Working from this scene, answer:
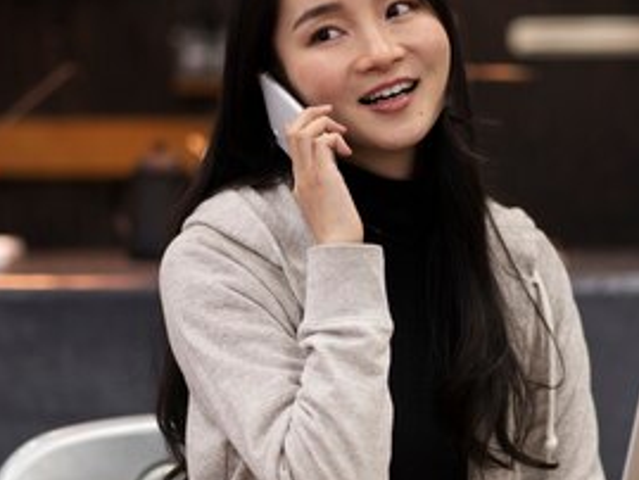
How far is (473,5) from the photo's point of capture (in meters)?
5.52

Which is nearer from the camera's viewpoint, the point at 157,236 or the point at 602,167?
the point at 157,236

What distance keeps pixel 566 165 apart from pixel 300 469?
3648mm

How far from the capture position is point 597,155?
5.51 meters

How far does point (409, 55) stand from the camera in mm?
2144

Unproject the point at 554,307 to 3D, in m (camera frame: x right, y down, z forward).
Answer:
(0.24, 0.07, 2.28)

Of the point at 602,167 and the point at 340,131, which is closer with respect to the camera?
the point at 340,131

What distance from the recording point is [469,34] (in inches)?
217

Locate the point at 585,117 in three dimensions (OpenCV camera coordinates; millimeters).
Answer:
(650, -299, 5514)

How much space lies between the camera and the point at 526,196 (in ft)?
18.1

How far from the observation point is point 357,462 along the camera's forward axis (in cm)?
194

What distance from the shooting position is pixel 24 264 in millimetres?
4105

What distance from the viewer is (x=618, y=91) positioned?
5.50 m

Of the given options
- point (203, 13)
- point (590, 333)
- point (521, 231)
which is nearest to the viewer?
point (521, 231)

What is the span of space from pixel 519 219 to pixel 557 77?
3207mm

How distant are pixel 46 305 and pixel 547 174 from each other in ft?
6.95

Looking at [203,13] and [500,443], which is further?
[203,13]

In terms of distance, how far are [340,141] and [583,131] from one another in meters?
3.50

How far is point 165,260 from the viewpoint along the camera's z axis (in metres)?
2.14

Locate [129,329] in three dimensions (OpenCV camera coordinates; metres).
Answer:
(-0.31, 0.14, 3.66)

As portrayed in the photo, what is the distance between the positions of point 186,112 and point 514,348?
3.46m

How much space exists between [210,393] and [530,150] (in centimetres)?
356

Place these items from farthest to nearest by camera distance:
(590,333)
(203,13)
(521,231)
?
1. (203,13)
2. (590,333)
3. (521,231)
